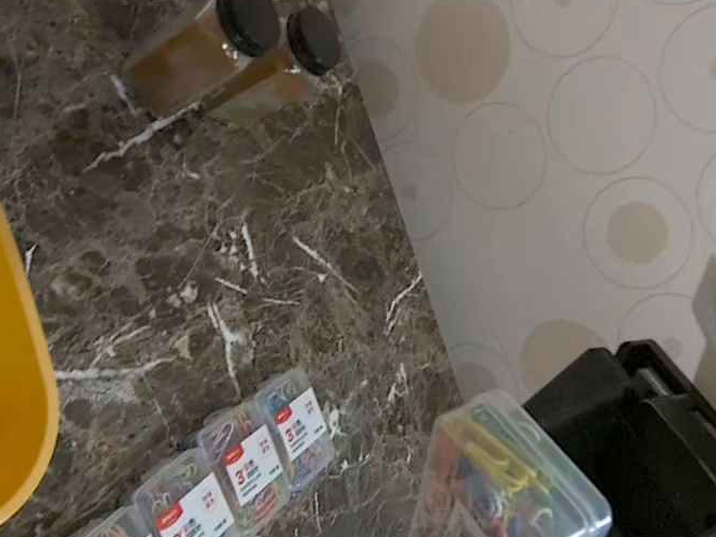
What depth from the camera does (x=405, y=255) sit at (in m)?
0.73

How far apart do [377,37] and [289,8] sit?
0.14 metres

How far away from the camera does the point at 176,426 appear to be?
0.47 m

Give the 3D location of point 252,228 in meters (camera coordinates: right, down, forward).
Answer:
(-0.079, -0.028, 0.566)

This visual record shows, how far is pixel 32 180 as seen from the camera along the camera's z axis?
430 mm

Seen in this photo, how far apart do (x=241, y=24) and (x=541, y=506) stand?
348 mm

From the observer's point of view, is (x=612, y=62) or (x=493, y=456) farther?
(x=612, y=62)

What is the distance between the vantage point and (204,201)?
1.754 ft

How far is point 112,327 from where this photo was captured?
448mm

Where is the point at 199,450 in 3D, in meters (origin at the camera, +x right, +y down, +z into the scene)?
(-0.095, 0.104, 0.452)

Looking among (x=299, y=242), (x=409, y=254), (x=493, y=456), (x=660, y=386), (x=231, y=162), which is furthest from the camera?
(x=409, y=254)

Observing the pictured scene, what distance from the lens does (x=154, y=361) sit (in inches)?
18.36

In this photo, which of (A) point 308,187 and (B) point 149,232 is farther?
(A) point 308,187

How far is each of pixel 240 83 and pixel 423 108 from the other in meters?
0.30

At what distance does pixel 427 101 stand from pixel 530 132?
0.12m

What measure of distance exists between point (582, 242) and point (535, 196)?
0.07 metres

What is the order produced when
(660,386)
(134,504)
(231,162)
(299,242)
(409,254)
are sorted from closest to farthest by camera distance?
1. (660,386)
2. (134,504)
3. (231,162)
4. (299,242)
5. (409,254)

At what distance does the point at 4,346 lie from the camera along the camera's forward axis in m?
0.35

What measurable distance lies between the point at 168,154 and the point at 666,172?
17.71 inches

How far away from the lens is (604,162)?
27.57 inches

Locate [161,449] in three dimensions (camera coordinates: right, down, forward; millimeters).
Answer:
(-119, 104, 455)

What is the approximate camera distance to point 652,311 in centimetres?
70.7

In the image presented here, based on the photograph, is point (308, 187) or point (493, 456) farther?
point (308, 187)
